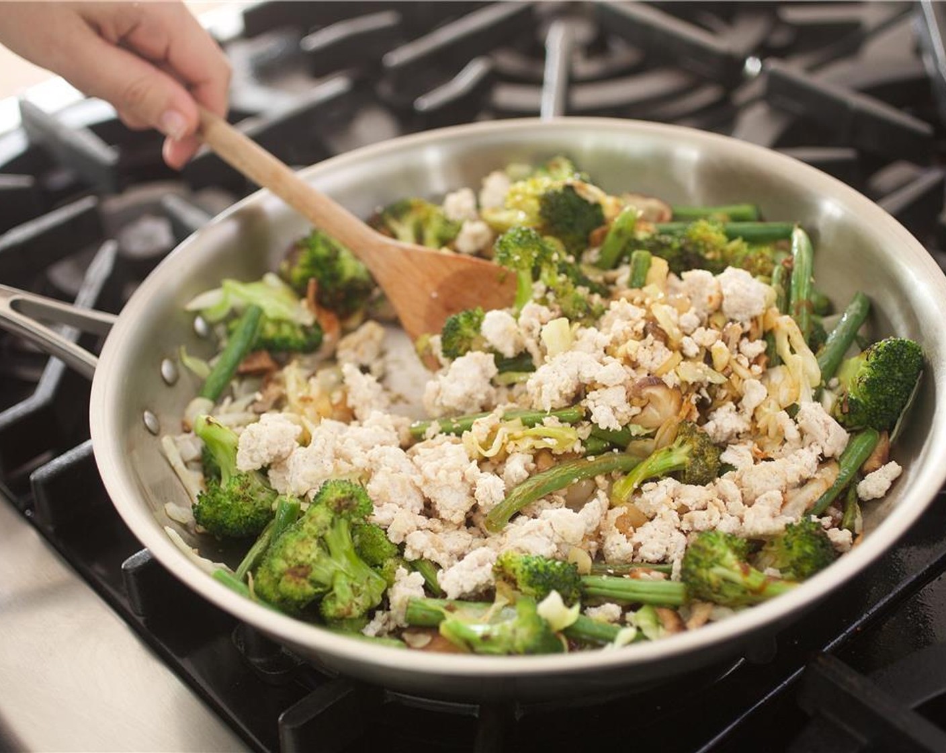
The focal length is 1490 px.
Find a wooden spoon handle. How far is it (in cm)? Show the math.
Location: (283, 183)
Opposite edges: (201, 122), (370, 245)
Apparent size = √((370 − 201)² + (245 − 122)²) = 209 px
Real size ≈ 8.2 cm
Depth = focal length × real size ÷ apparent size = 1490 × 8.2 ÷ 209 = 58.5 cm
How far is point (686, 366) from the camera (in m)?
0.522
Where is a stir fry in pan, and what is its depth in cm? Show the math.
Location: (543, 424)
Opposite edges: (168, 458), (912, 390)
Apparent size = √((912 − 168)² + (458 − 390)²) = 747 px
Real size ≈ 25.9 cm
Depth = focal length × real size ÷ apparent size = 1490 × 25.9 ÷ 747 = 51.7 cm
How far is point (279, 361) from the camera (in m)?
0.604
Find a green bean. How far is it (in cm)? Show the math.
Location: (480, 608)
Opposite edges: (407, 608), (617, 632)
Apparent size = √((617 − 407)² + (632 − 608)²) = 211 px
Real size ≈ 6.7 cm
Depth = focal length × real size ÷ apparent size = 1490 × 6.7 ÷ 211 = 47.3 cm
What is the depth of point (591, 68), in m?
0.737
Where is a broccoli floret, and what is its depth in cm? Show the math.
Location: (322, 559)
Opposite edges: (297, 613), (352, 482)
Apparent size = √((352 − 297)² + (613 − 482)²) = 142 px
Real size ≈ 4.5 cm
Depth = focal length × real size ÷ apparent size = 1490 × 4.5 ÷ 142 = 47.2 cm
